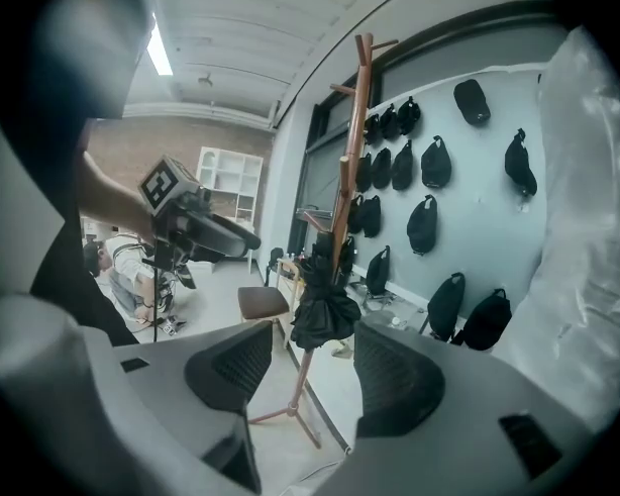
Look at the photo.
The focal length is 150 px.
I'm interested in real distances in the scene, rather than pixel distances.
### Between pixel (413, 228) and pixel (327, 273), how far is it? Roughly is fine.
560 millimetres

### Between pixel (304, 170) and pixel (297, 342), how far is it? Roughly is fine.
1899 millimetres

### Between pixel (242, 212) and pixel (410, 158), how far is it? Roughly is fine.
2506 millimetres

### Could you estimate how far pixel (304, 170) is from the camera? Roughly is fine.
1801 millimetres

### Which is nearer to the camera, would you say: pixel (297, 342) or pixel (413, 228)?
pixel (297, 342)

### I want to know how far pixel (327, 273) is from the camera. Roughly is fine.
322 millimetres

### Checking: how far is pixel (410, 158) from my camera right now? Roughly is fine.
650 millimetres

### Say which is more distant from the camera: pixel (242, 212) or pixel (420, 166).
pixel (242, 212)

